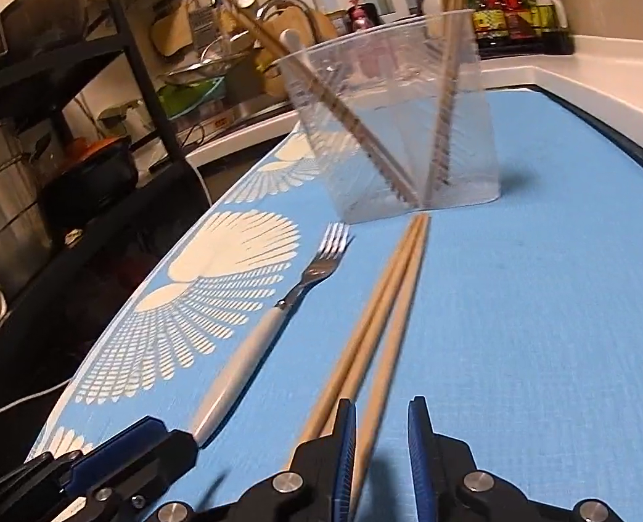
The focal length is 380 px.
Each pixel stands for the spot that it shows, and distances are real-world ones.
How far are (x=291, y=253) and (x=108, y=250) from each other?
592 mm

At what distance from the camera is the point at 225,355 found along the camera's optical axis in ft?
0.774

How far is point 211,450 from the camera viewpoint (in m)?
0.170

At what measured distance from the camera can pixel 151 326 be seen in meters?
0.297

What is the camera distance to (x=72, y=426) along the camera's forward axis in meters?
0.222

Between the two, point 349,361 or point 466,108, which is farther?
point 466,108

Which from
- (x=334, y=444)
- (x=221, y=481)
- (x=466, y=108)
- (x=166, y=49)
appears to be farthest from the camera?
(x=166, y=49)

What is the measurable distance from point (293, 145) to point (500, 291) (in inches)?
20.05

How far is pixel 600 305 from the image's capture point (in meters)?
0.155

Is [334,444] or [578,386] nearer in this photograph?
[334,444]

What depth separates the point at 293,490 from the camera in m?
0.070

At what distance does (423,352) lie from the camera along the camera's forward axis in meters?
0.174

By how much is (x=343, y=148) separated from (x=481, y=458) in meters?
0.252

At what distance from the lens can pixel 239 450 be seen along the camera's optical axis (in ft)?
0.538

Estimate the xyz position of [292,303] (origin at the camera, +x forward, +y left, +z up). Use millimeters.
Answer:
(246, 19, -27)

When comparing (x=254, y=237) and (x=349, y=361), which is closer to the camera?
(x=349, y=361)

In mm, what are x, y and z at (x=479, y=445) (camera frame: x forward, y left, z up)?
(123, -59, -70)

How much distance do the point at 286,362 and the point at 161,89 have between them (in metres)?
1.279

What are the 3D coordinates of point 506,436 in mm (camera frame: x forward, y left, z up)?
(121, -70, -66)

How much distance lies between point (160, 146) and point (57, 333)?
0.783 meters

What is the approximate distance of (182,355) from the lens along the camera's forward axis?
252 mm

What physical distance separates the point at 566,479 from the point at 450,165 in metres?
0.242

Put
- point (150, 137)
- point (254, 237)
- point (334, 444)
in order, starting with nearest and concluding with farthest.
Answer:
point (334, 444)
point (254, 237)
point (150, 137)
